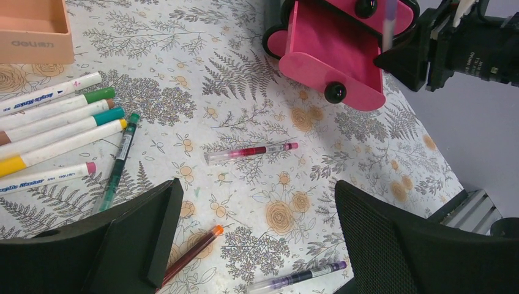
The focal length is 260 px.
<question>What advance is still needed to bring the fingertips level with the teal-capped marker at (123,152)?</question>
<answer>roughly 8.7 cm</answer>
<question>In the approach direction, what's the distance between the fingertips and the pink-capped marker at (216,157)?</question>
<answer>roughly 11.3 cm</answer>
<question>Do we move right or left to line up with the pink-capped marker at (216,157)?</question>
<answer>left</answer>
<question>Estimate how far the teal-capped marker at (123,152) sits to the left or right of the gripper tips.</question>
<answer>left 13.8 cm</answer>
